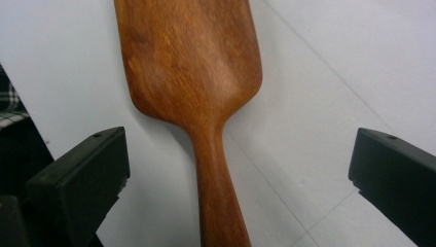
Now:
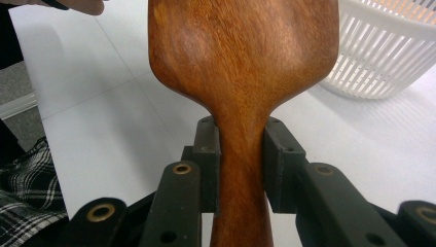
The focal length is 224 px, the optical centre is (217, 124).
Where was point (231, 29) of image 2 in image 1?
moved
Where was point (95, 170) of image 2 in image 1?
[48, 60]
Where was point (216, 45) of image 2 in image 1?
moved
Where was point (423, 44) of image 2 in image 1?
out of view
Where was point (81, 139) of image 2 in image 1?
[23, 25]
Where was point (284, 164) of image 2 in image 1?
on the gripper
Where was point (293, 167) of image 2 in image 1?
on the gripper
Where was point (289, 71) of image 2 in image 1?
moved
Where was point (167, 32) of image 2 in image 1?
moved
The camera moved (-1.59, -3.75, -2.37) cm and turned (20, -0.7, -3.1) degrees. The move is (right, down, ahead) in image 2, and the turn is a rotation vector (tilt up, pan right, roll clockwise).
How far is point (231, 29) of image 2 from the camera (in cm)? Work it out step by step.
Match in image 1: it moved, so can't triangulate
Estimated depth ≈ 8.0 cm
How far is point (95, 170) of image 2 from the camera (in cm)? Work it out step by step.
Match in image 1: (48, 60)
Lens distortion: small
Without the rotation = (48, 60) rotated by (-20, 0.7, 3.1) degrees = (61, 132)
Disparity in y = 132 - 170 = -38 px
Pixels from centre = 132 - 124 = 8 px
Depth = (focal length * move down - pixels from centre * move ahead) / disparity = (224 * (-3.75) - 8 * (-2.37)) / (-38) = (-840 - (-18.96)) / (-38) = -821.04 / (-38) = 21.6 cm
